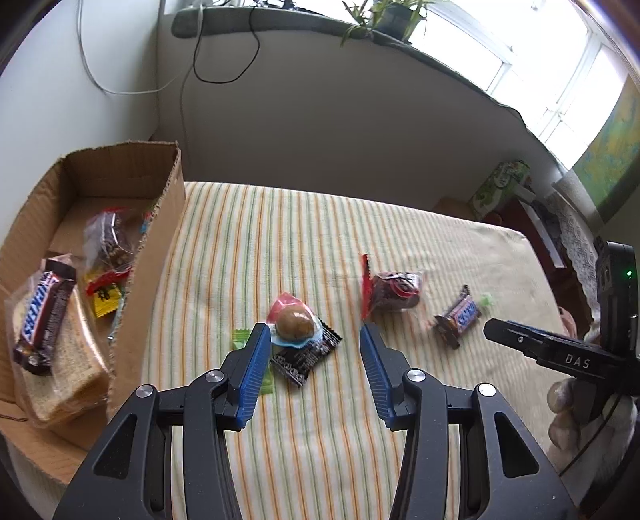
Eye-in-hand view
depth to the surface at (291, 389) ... 15.5 centimeters
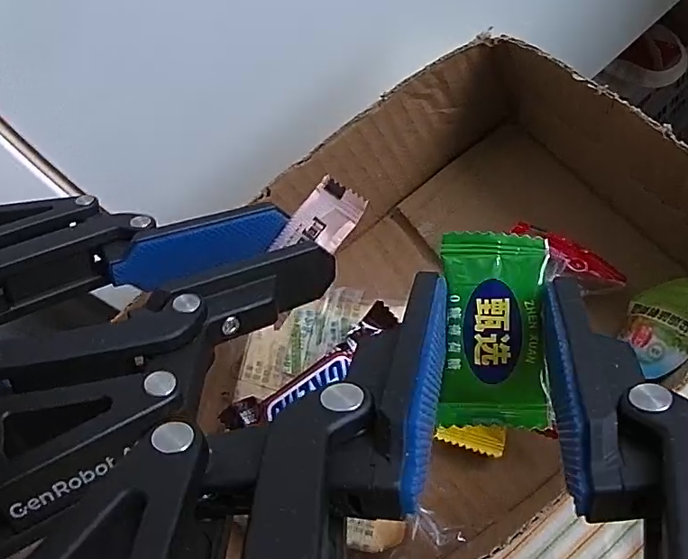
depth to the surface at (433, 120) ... 25.9 centimeters
